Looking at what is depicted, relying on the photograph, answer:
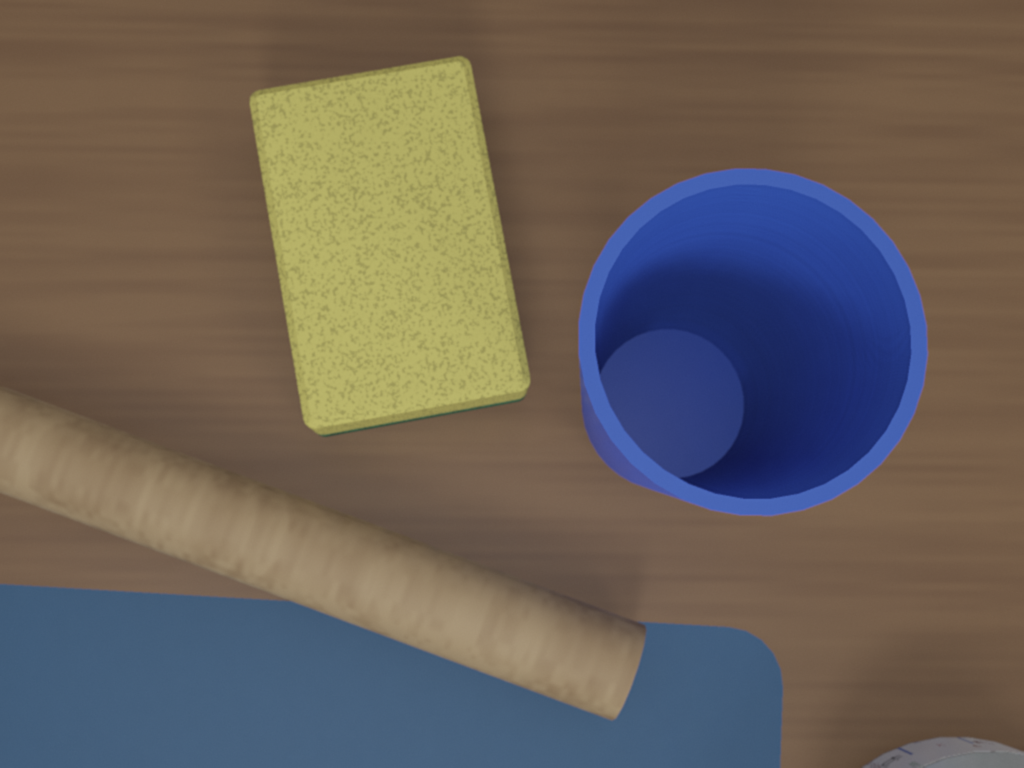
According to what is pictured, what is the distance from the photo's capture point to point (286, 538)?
0.33 m

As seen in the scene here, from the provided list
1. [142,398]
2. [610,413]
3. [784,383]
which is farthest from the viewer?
[142,398]

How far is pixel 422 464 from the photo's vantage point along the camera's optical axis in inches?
14.30

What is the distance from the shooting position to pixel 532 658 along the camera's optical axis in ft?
1.09

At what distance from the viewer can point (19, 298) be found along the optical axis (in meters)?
0.36

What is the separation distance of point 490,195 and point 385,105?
0.04m

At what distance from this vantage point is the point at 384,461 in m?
0.36

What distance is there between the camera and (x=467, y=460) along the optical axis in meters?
0.36

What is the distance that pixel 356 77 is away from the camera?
348 mm

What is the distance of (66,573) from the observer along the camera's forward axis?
35.7 centimetres

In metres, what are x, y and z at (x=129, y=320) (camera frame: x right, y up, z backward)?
(-0.101, 0.017, -0.366)

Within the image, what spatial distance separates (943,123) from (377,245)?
0.16 meters

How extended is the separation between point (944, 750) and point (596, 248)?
0.15 m

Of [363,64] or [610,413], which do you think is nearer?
[610,413]

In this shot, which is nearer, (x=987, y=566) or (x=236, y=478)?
(x=236, y=478)

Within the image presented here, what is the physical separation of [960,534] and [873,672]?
4.3 centimetres

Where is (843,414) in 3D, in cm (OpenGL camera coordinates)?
(6.8, -0.6, -28.4)
